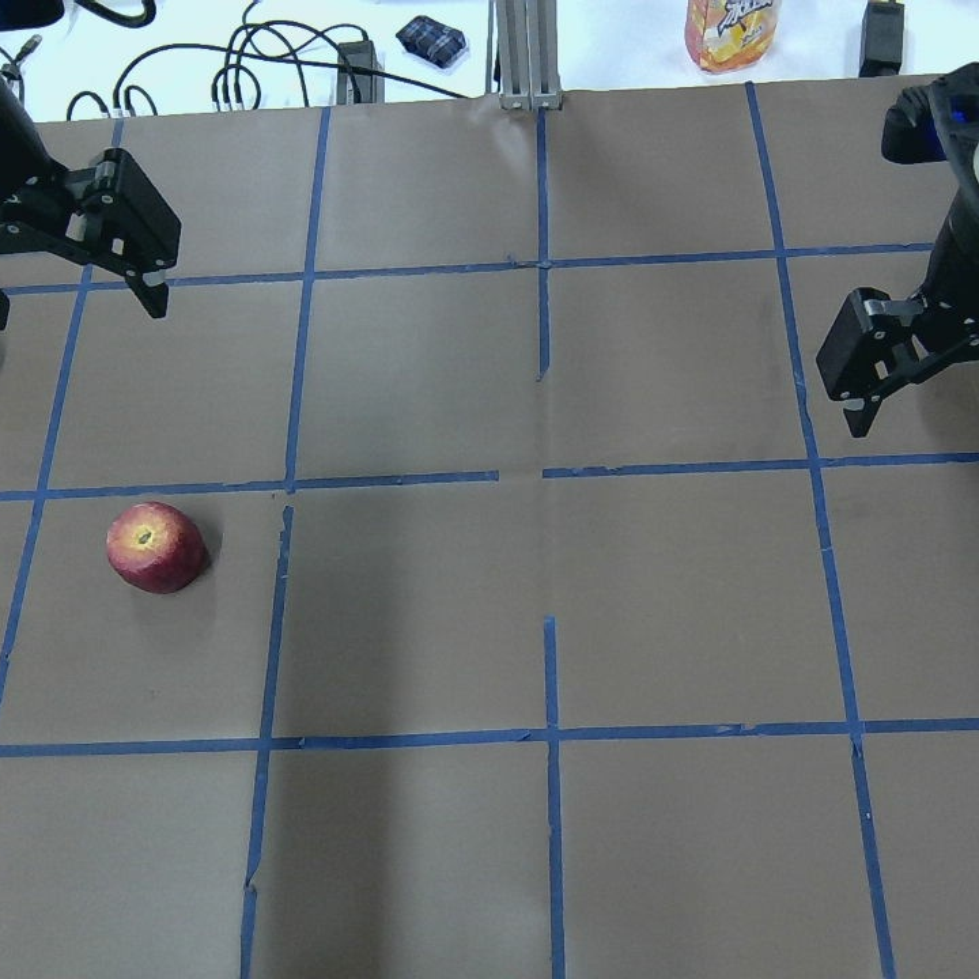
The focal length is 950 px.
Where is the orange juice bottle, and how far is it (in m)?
(718, 33), 1.141 m
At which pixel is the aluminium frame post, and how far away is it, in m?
(525, 30), 0.975 m
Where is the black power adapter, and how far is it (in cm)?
(880, 33), 115.8 cm
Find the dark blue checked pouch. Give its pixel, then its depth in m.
(437, 42), 1.208 m
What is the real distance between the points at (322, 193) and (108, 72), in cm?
43.1
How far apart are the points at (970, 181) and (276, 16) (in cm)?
112.7
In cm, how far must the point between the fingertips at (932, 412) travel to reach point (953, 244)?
14.7
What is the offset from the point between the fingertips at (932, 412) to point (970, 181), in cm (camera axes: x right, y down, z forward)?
-4.6, -8.7, -14.6
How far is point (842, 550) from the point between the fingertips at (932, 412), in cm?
30.6
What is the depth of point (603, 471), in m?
0.878
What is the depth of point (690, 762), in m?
0.770
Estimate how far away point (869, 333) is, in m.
0.461
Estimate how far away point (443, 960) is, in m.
0.718
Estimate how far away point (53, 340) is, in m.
0.983
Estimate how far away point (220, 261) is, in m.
1.006
